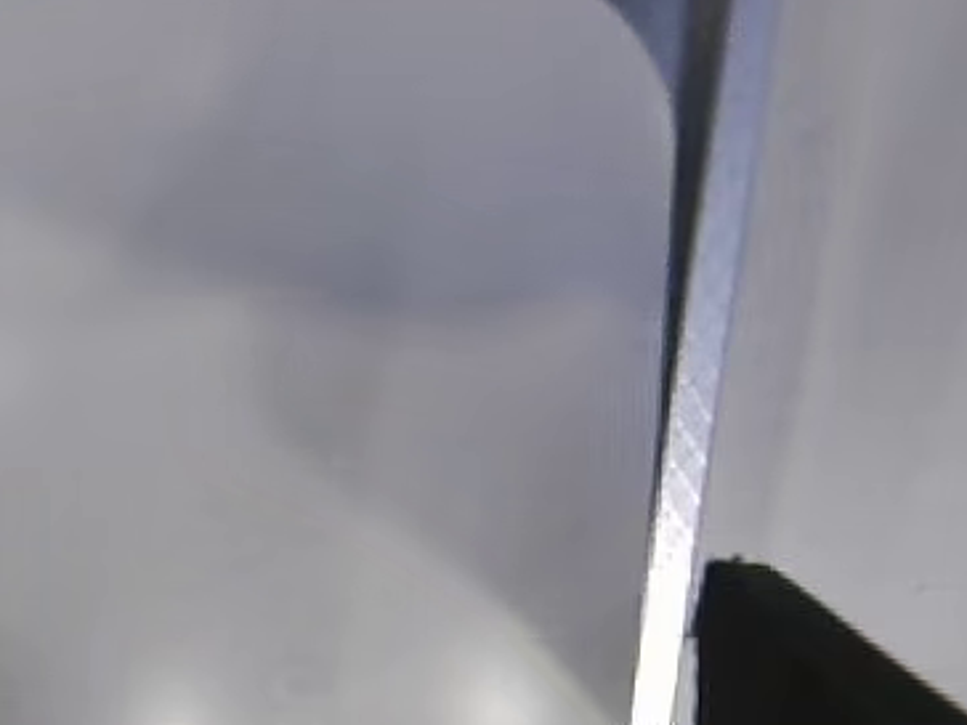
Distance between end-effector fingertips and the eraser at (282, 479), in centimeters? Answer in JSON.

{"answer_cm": 2.1}

